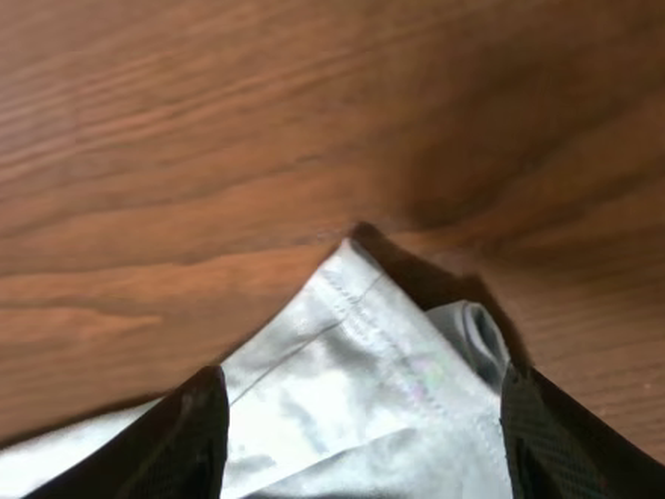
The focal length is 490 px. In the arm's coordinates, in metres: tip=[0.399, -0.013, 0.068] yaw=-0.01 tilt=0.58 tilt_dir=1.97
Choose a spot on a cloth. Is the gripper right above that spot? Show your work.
Cloth: pixel (363, 380)
Going straight down, the gripper lands at: (413, 353)
Gap right in the image ≈ -0.017 m
Gap up in the image ≈ -0.009 m
Image right, in the arm's axes = (cos(yaw), sin(yaw)) = (cos(-0.01), sin(-0.01)) = (1.000, -0.010)
Image up, in the arm's axes = (-sin(yaw), cos(yaw)) = (0.010, 1.000)
Move = gap right · image right + gap up · image up = -0.017 · (1.000, -0.010) + (-0.009) · (0.010, 1.000) = (-0.017, -0.009) m
New position = tip + move = (0.399, -0.013) + (-0.017, -0.009) = (0.382, -0.022) m
Distance to move = √((-0.017)² + (-0.009)²) = 0.019 m
Lined up (within 0.02 m)? 0.019 < 0.02, so yes
